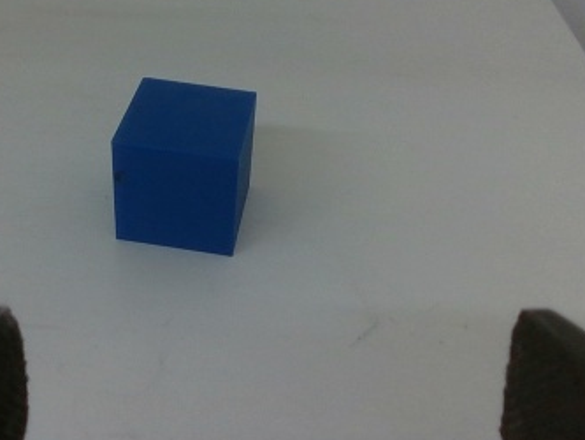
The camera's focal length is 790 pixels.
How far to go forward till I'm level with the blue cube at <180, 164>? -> Roughly 7.1 inches.
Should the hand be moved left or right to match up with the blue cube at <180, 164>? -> My answer: left.
